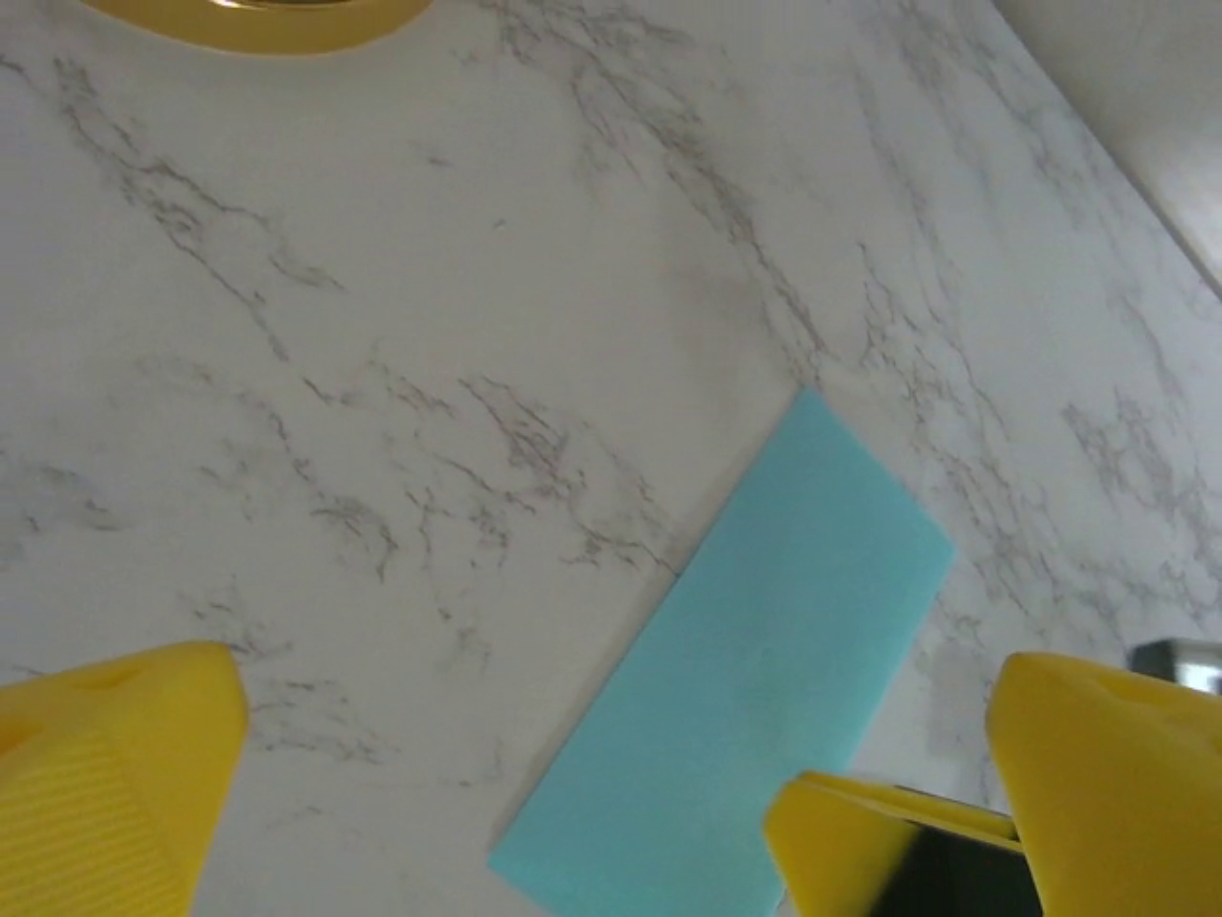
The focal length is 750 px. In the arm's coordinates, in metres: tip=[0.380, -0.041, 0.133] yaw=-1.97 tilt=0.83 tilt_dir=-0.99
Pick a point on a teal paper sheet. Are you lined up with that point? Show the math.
Teal paper sheet: at (745, 690)
Spot straight below the gripper: (376, 620)
Offset right in the picture ≈ 0.127 m
Offset up in the picture ≈ -0.027 m
Picture right, in the arm's axes = (cos(yaw), sin(yaw)) = (cos(-1.97), sin(-1.97)) = (-0.389, -0.921)
Picture up, in the arm's axes = (-sin(yaw), cos(yaw)) = (0.921, -0.389)
Move = offset right × picture right + offset up × picture up = 0.127 × (-0.389, -0.921) + (-0.027) × (0.921, -0.389) = (-0.074, -0.106) m
Goal = tip + move = (0.380, -0.041) + (-0.074, -0.106) = (0.306, -0.147) m
Distance to move = √((-0.074)² + (-0.106)²) = 0.129 m
Lined up (within 0.02 m)? 0.129 ≥ 0.02, so no
